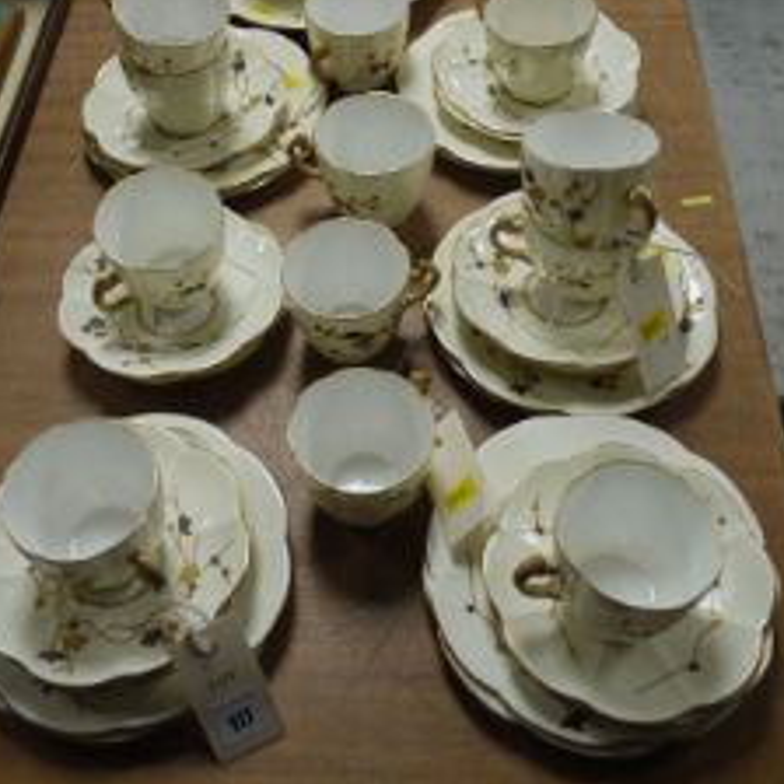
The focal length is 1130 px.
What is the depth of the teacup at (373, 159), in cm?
115.4
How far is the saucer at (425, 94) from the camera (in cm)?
123.0
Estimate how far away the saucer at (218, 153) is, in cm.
123.1
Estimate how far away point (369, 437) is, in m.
0.977
